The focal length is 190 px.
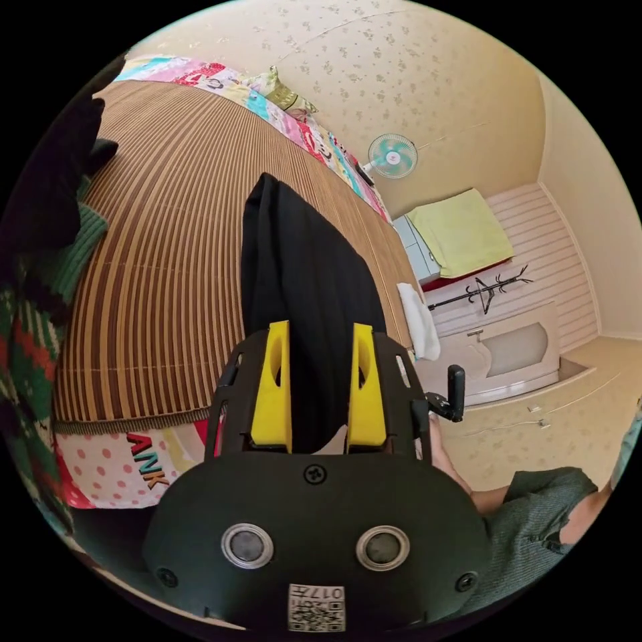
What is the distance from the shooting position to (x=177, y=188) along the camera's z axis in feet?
0.625

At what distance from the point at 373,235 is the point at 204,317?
0.905 meters

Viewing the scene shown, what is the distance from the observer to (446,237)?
6.636 ft

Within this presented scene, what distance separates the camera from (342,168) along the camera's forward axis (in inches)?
38.02

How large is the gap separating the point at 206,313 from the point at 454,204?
309.0 cm

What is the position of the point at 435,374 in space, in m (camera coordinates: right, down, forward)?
(1.650, 0.697, 2.429)

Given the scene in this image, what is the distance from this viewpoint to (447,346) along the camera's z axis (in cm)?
234.8

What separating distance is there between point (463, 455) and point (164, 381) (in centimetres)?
161.6

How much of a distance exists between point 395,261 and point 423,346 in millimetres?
530

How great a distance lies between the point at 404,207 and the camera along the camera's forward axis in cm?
220.0

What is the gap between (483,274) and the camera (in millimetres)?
1990

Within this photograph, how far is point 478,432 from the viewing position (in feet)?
3.463

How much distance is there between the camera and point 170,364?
0.506 ft

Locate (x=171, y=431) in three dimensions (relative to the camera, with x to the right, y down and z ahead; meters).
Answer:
(-0.151, 0.105, 0.134)

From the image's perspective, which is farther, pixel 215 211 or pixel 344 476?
pixel 215 211

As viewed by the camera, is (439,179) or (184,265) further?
(439,179)

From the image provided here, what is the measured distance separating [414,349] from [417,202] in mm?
2414

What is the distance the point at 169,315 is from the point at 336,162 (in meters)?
1.295

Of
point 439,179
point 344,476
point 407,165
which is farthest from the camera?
point 439,179

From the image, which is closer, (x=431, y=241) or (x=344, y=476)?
(x=344, y=476)

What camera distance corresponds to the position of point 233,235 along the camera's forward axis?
26.2 cm

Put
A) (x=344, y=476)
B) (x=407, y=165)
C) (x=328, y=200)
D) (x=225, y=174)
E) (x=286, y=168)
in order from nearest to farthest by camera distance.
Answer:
(x=344, y=476) → (x=225, y=174) → (x=286, y=168) → (x=328, y=200) → (x=407, y=165)

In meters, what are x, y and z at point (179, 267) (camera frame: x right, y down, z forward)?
(-0.175, -0.072, 0.185)
